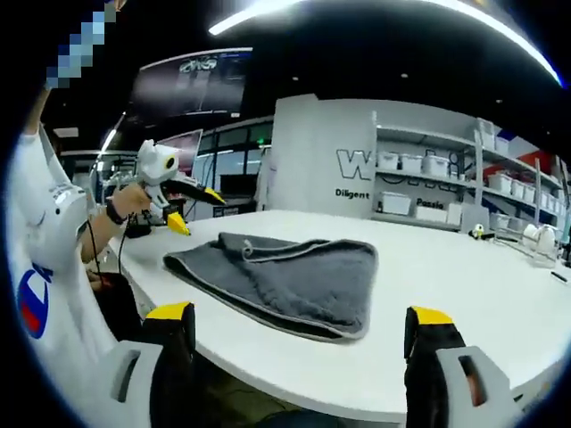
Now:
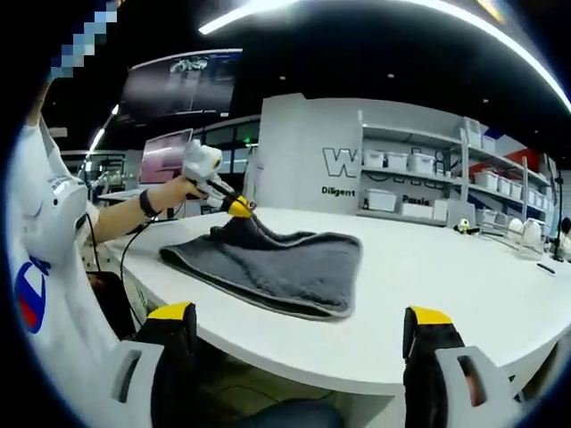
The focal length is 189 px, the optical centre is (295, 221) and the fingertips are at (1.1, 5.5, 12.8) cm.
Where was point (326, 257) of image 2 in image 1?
[340, 267]
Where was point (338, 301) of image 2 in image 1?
[351, 321]
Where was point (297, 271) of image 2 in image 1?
[308, 284]
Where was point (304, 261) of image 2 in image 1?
[316, 272]
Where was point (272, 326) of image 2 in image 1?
[279, 348]
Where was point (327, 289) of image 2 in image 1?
[341, 306]
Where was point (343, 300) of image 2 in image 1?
[357, 319]
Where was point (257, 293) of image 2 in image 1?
[264, 311]
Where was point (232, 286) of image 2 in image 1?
[238, 301]
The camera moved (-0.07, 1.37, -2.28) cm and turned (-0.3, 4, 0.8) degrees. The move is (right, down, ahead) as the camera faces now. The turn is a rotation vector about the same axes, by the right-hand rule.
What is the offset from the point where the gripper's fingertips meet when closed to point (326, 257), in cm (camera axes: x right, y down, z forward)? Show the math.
Match in image 1: (340, 267)
Lens distortion: small
Without the rotation = (340, 267) rotated by (0.3, -4, -0.8) degrees = (327, 265)
Shift in y = 265 - 257 = 8 px, too small to triangulate
Depth by eye ≈ 39.1 cm
Right of the camera = (x - centre x) × depth / focal length = (326 - 295) × 39.1 / 189 = 6.4 cm
Down from the camera = (y - centre y) × depth / focal length = (257 - 221) × 39.1 / 189 = 7.4 cm
Offset = (right, down, depth) - fingertips = (6.4, 7.4, 39.1) - (1.1, 5.5, 12.8) = (5.3, 1.9, 26.3) cm
Is that point where the fingertips would close? no
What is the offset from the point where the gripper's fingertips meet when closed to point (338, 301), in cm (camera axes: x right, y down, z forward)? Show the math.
Match in image 1: (351, 321)
Lens distortion: too large to triangulate
Depth by eye ≈ 22.1 cm
Right of the camera ≈ 5.4 cm
Down from the camera ≈ 10.1 cm
Offset = (right, down, depth) - fingertips = (5.4, 10.1, 22.1) - (1.1, 5.5, 12.8) = (4.3, 4.6, 9.3) cm
Is that point where the fingertips would close? no
